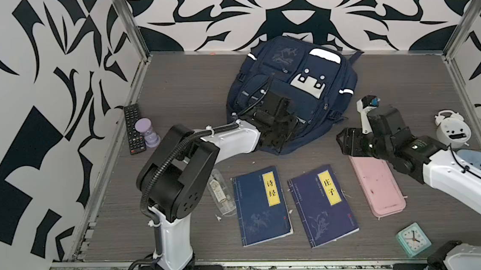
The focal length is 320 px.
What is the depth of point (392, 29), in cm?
121.0
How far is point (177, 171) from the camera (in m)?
0.519
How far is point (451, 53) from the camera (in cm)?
126.8
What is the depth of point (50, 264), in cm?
77.7
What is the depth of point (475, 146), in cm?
100.3
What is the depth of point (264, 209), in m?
0.856
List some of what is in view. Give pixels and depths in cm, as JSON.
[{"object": "black remote control", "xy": [132, 112], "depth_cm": 104.0}, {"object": "small purple bottle", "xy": [144, 126], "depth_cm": 92.2}, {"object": "green square alarm clock", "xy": [413, 238], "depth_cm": 80.4}]
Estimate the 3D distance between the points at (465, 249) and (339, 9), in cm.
80.2
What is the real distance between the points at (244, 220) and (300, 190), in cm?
16.8
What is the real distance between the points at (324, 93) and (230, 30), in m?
0.438
